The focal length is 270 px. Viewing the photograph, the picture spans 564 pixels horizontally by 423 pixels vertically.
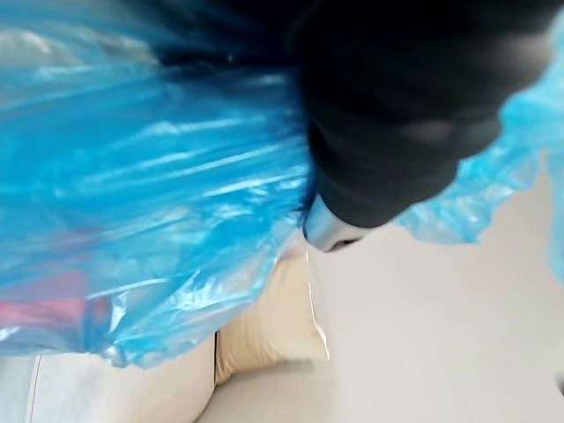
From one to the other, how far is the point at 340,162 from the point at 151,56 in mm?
54

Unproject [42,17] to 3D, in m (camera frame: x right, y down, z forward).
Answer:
(-0.054, -0.044, 0.057)

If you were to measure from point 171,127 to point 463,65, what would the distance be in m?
0.066

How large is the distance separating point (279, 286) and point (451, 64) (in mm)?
852

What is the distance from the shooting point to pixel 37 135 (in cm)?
6.3

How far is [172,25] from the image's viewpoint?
6.3 cm

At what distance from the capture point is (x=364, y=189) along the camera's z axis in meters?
0.077

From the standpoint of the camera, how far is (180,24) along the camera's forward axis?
6.3cm

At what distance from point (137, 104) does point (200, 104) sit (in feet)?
0.049

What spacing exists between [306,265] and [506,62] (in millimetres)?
879

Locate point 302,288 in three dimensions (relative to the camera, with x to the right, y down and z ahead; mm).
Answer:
(35, 230, 875)

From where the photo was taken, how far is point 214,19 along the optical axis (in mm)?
63

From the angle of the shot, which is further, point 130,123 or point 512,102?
point 512,102

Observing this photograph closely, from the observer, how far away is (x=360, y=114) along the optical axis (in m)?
0.062

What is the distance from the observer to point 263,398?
0.772 meters

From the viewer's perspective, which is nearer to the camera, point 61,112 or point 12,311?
point 61,112

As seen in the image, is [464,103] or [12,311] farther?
[12,311]

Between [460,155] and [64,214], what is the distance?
103 millimetres

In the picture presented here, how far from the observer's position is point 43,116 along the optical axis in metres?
0.063

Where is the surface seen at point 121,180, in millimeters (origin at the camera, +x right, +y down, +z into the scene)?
(-46, -10, 72)

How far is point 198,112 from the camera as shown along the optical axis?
0.071 metres
